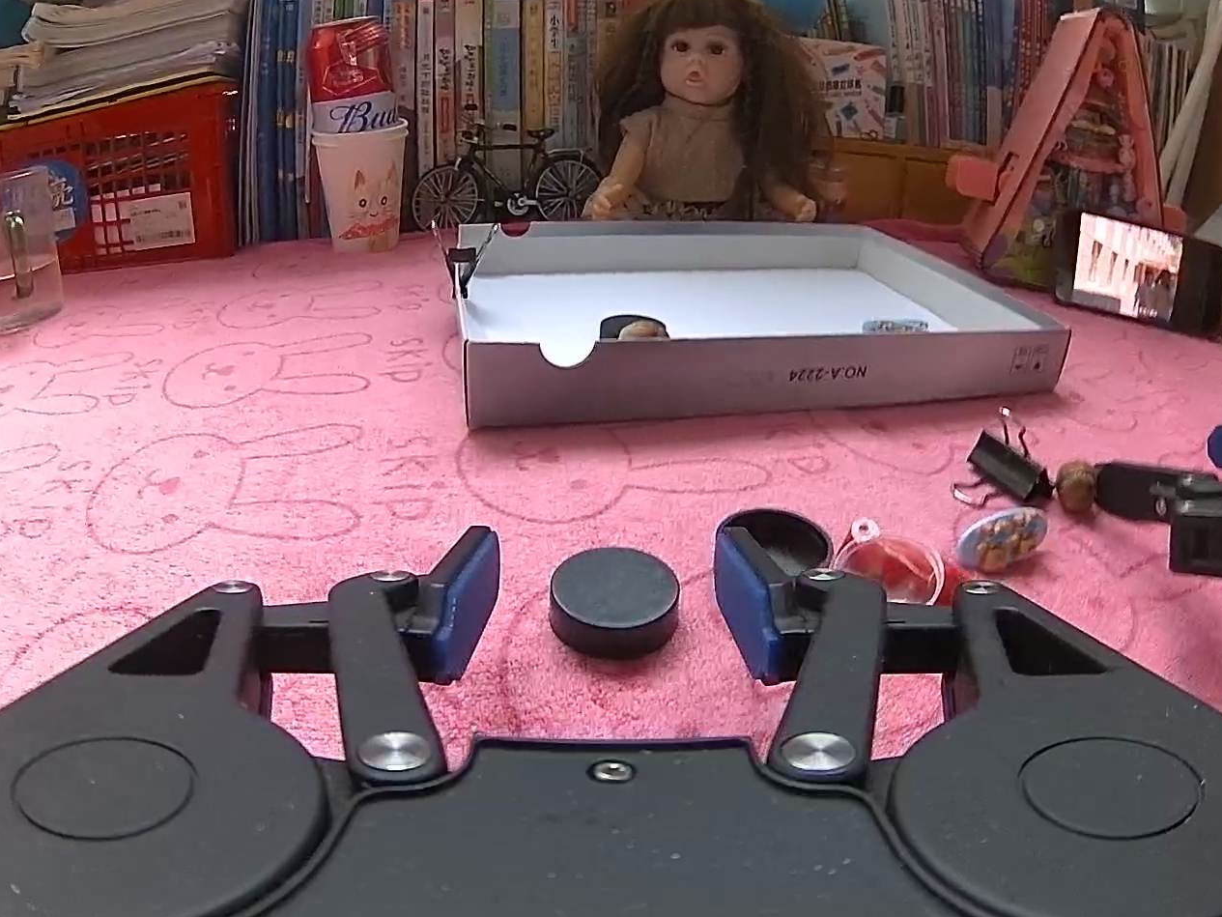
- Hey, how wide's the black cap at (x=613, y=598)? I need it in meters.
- 0.032 m
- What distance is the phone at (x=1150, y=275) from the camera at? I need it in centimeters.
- 46.1 cm
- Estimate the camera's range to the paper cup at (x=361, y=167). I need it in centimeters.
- 50.9 cm
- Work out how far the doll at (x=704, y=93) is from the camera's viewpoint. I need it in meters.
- 0.535 m
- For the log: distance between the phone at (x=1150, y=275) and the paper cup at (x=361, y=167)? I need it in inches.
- 24.8 in
